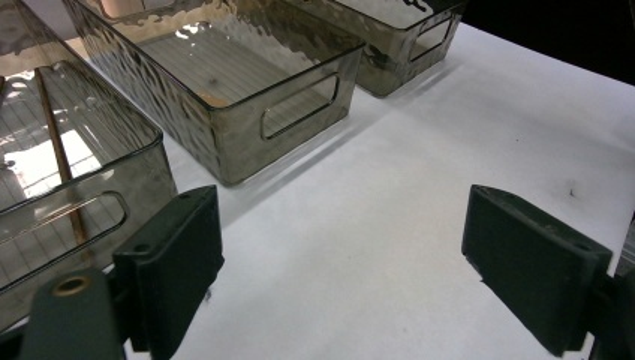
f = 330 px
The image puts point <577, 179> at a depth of 30.1 cm.
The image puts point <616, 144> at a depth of 34.3 cm.
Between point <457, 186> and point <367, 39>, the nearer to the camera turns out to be point <457, 186>.
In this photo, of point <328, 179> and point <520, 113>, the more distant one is point <520, 113>.
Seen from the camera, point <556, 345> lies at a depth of 6.8 cm.
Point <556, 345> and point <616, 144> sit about 39.1 cm from each other.
